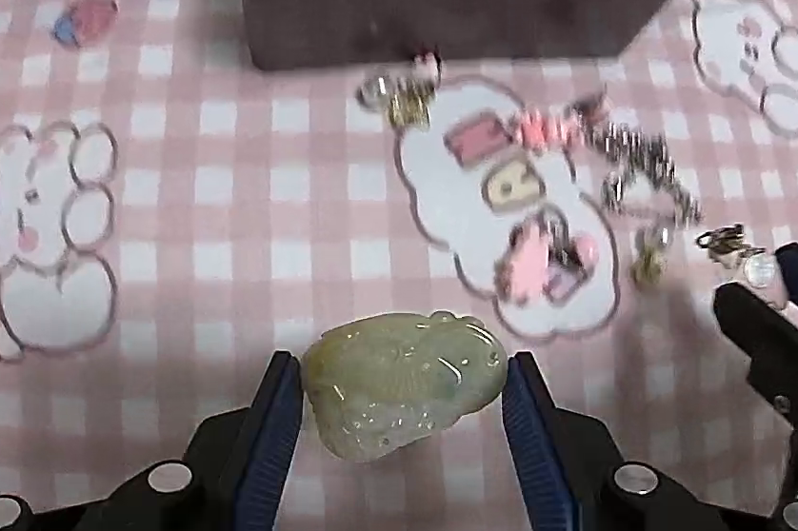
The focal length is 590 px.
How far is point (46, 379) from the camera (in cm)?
15.3
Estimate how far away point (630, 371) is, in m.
0.181
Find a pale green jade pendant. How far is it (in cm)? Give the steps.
Position in the image: (402, 394)
Edge pixels: (311, 412), (494, 336)
Span in pixels = sqrt((494 - 311)^2 + (412 - 336)^2) = 198 px
Actual span: about 4.0 cm
Distance from the camera = focal length * actual span / span in pixels = 590 * 4.0 / 198 = 11.9 cm
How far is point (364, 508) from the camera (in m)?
0.158
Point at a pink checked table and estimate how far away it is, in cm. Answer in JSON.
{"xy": [211, 199], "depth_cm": 17.6}
